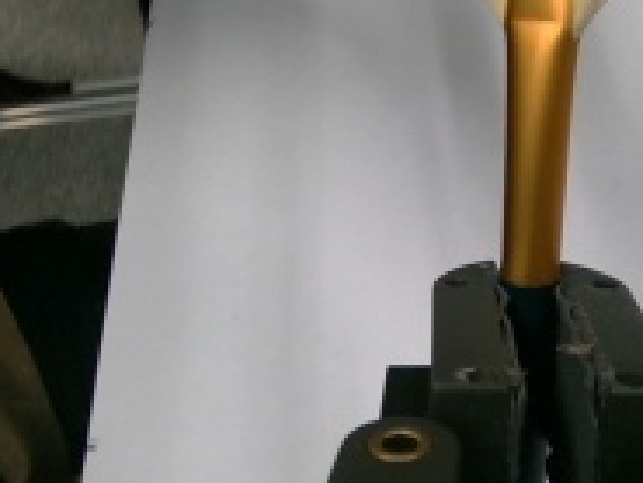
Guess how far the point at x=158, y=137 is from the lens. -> 32.1 cm.
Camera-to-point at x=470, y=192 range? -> 27.2 cm.
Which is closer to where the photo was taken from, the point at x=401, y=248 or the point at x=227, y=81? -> The point at x=401, y=248.
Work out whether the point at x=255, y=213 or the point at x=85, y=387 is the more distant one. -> The point at x=85, y=387.
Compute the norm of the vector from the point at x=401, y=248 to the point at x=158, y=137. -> 11.7 cm.
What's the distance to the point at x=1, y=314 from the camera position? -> 38.3 cm.
